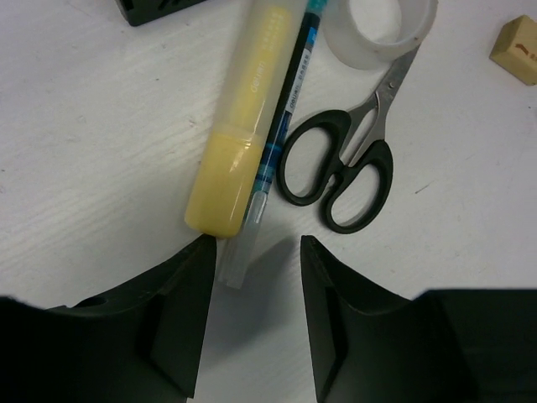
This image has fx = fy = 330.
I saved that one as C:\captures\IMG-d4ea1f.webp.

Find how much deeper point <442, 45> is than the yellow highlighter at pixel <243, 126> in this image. 0.035 m
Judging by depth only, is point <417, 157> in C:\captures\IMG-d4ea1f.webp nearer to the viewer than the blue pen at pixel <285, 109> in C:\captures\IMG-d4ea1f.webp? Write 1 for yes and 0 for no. 0
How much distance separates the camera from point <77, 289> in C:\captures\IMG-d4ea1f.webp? 0.138 m
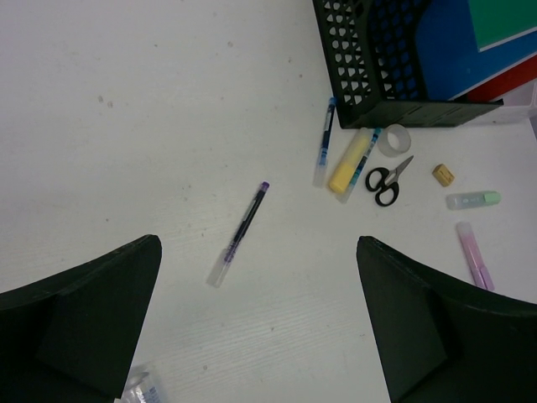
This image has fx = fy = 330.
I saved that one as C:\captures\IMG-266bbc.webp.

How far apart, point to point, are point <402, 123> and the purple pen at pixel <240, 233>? 0.310 m
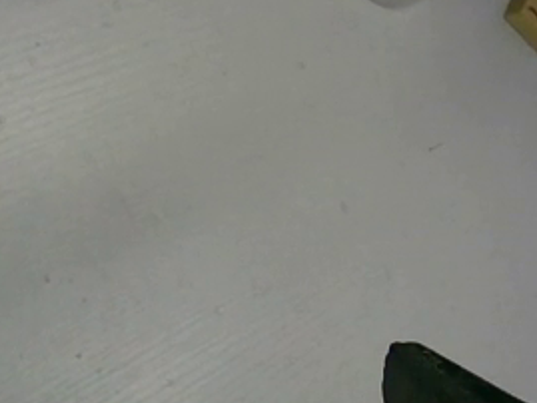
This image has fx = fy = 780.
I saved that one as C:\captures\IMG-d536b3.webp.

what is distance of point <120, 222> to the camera 0.293 m
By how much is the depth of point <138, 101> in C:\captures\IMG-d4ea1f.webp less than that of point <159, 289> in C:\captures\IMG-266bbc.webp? 0.209 m
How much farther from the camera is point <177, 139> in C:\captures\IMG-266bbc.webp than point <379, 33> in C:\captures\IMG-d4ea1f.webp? 0.226 m
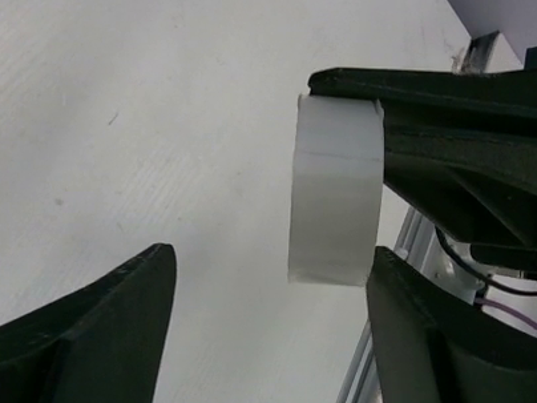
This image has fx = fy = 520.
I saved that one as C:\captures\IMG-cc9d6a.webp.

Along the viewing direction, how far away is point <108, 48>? 0.331 m
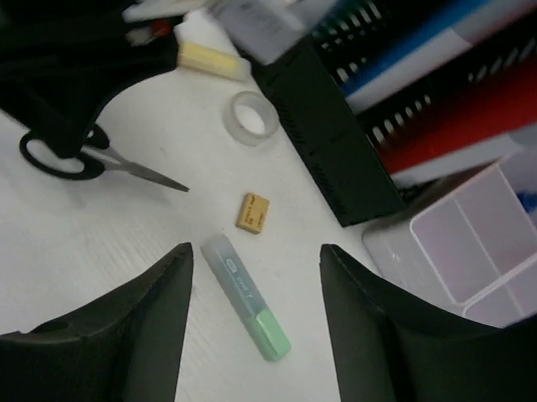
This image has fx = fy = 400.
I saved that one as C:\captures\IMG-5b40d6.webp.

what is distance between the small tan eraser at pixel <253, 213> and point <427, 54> 0.187 m
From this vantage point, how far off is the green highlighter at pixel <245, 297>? 0.330 m
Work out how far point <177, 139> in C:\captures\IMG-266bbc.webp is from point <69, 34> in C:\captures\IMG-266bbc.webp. 0.165 m
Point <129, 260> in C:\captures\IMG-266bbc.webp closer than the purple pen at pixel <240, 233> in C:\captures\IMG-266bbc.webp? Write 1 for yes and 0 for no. 1
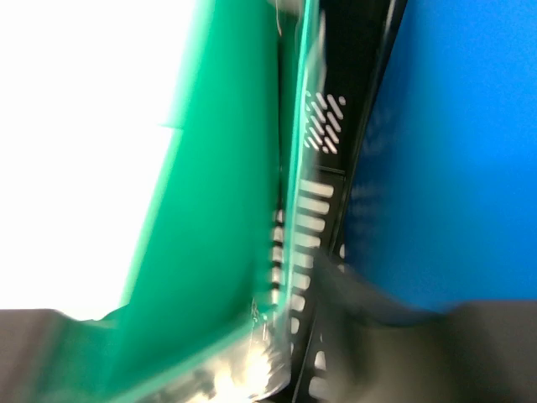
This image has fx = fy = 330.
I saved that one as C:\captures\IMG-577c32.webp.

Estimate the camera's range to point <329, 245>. 0.360 m
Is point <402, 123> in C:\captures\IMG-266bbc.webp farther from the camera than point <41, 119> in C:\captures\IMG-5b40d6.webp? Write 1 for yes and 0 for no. 1
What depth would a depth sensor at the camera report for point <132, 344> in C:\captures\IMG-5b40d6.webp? 0.079 m
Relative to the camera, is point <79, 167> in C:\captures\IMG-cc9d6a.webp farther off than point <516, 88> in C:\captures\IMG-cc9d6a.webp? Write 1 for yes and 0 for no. 1
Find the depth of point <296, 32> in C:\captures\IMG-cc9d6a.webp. 0.438 m
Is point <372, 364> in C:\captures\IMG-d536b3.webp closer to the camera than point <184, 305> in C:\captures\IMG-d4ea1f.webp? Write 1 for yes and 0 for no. 0
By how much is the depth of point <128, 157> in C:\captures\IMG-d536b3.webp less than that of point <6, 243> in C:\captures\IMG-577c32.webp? 0.105 m
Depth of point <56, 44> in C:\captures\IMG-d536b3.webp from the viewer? 0.287 m
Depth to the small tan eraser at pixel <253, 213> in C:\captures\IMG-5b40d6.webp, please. 0.354 m
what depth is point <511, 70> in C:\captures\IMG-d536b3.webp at 0.415 m
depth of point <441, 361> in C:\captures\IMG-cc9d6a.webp 0.073 m
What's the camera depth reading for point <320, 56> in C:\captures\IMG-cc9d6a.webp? 0.453 m
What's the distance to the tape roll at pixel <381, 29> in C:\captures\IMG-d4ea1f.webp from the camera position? 0.161 m
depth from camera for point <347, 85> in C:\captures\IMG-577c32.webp 0.280 m
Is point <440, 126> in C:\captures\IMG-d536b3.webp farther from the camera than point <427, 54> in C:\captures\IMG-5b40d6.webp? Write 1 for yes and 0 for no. 1
